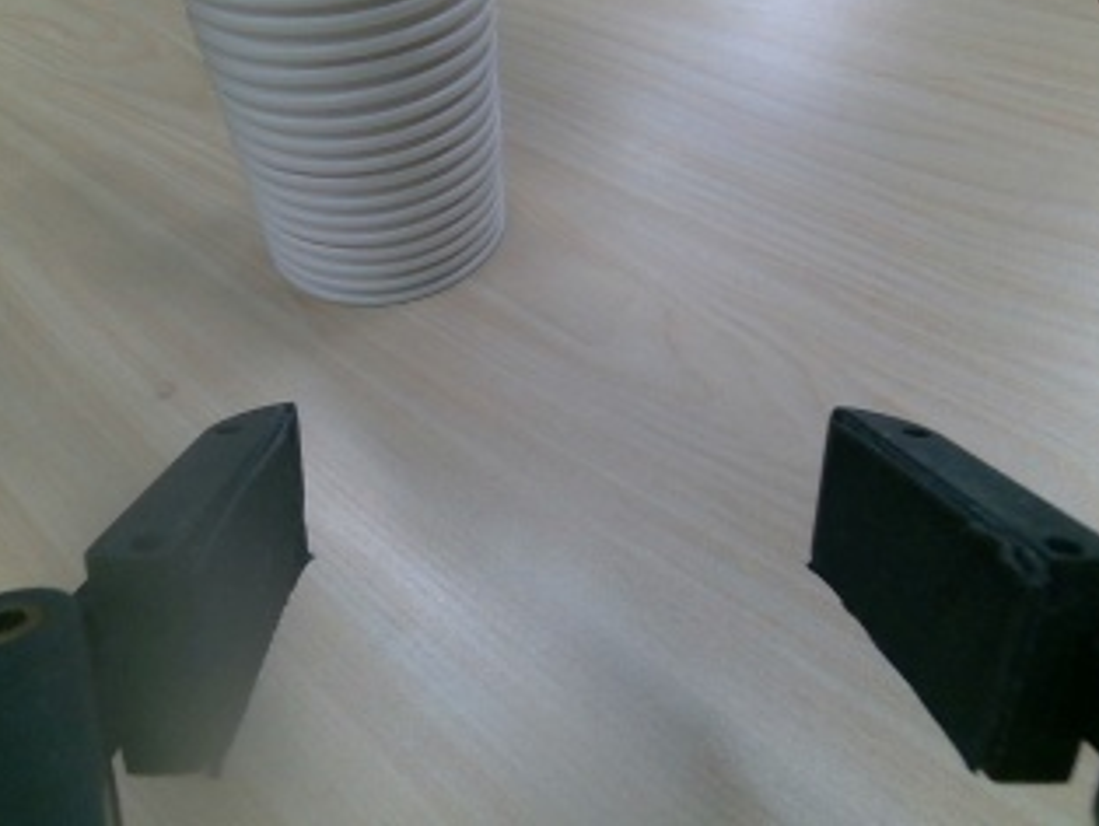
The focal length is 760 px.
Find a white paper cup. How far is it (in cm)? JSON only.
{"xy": [351, 64], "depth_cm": 16.0}
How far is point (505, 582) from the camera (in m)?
0.156
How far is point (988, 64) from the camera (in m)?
0.270
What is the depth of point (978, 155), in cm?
23.7
